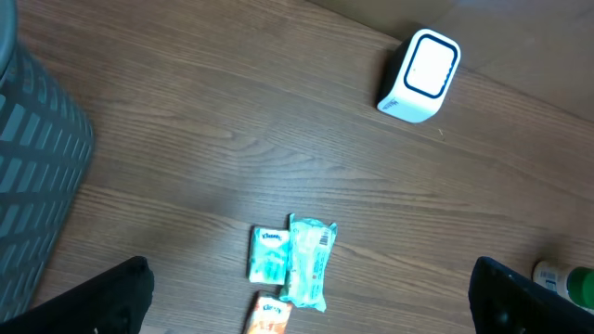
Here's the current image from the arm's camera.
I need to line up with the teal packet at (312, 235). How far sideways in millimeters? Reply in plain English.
The lateral shift required before the jaws line up with the teal packet at (312, 235) is 21 millimeters to the right.

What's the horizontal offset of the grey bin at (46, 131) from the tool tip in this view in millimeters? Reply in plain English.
Laterally, the grey bin at (46, 131) lies away from the gripper tips by 218 millimeters to the left.

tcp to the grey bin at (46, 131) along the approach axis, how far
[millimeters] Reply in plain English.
To be level with the grey bin at (46, 131), the gripper must still advance 175 millimeters.

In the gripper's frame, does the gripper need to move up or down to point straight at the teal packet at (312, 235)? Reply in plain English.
For pointing at the teal packet at (312, 235), the required vertical shift in the gripper's frame is down.

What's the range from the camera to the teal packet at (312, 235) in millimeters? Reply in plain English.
The picture puts the teal packet at (312, 235) at a depth of 443 millimeters.

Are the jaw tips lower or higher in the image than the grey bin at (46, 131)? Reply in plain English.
The jaw tips are lower in the image.

